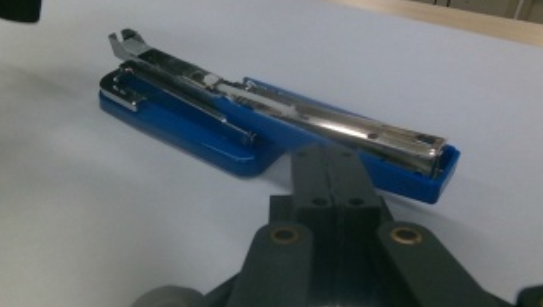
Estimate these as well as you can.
Comparing the spot at pixel 502,55 and the spot at pixel 378,33, the more distant object is the spot at pixel 378,33.
The estimated depth of the spot at pixel 93,273 from the camera is fifteen centimetres.
Of the spot at pixel 201,264 and the spot at pixel 62,167, nearest the camera position is the spot at pixel 201,264.
The distance from the camera to the spot at pixel 153,187 is nineteen centimetres.
